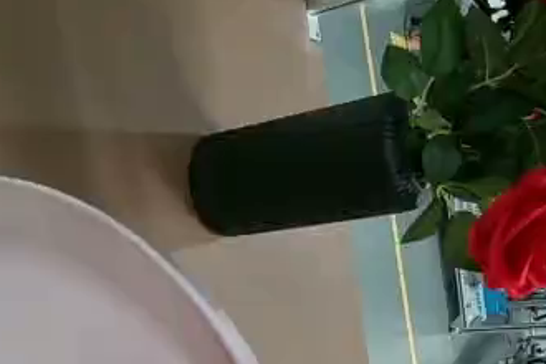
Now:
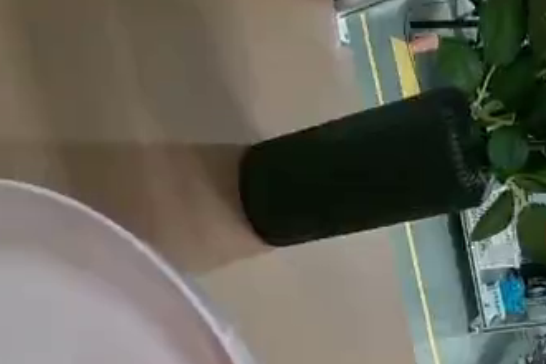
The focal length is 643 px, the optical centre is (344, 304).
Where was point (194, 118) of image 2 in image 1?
[146, 108]
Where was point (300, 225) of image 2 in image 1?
[245, 217]
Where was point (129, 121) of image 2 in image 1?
[77, 108]
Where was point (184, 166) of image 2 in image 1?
[132, 153]
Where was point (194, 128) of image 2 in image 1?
[146, 117]
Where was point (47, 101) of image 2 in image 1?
out of view
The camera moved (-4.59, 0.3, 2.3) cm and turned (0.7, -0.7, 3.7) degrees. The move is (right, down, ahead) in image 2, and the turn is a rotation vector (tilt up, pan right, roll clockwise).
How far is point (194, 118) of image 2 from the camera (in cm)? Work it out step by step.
Match in image 1: (146, 108)
Lens distortion: small
Corrected for the turn = (146, 108) rotated by (-0.7, 0.7, -3.7) degrees = (143, 130)
Disparity in x = 143 - 194 = -51 px
Pixels from centre = 143 - 344 = -201 px
Depth = (focal length · move right - pixels from centre · move ahead) / disparity = (643 · (-4.59) - (-201) · 2.3) / (-51) = (-2951.37 - (-462.3)) / (-51) = -2489.07 / (-51) = 48.8 cm
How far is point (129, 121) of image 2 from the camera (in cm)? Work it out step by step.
Match in image 1: (77, 108)
Lens distortion: small
Corrected for the turn = (77, 108) rotated by (-0.7, 0.7, -3.7) degrees = (75, 135)
Disparity in x = 75 - 129 = -54 px
Pixels from centre = 75 - 344 = -269 px
Depth = (focal length · move right - pixels from centre · move ahead) / disparity = (643 · (-4.59) - (-269) · 2.3) / (-54) = (-2951.37 - (-618.7)) / (-54) = -2332.67 / (-54) = 43.2 cm
